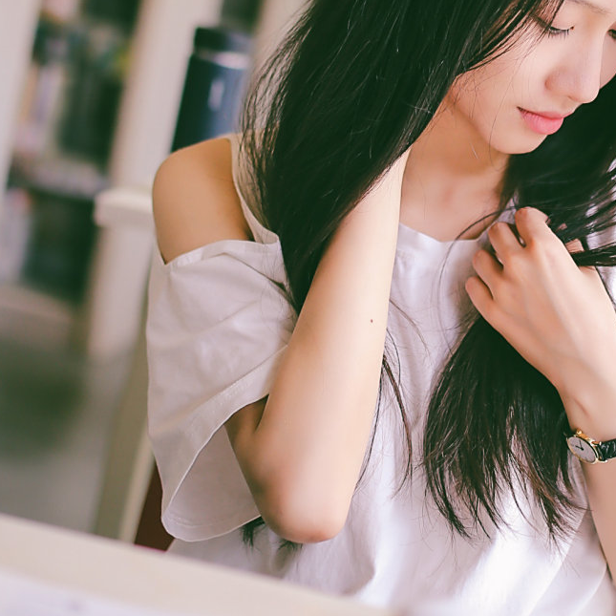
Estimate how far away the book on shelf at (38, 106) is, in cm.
319.3
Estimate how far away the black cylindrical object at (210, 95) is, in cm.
164.8
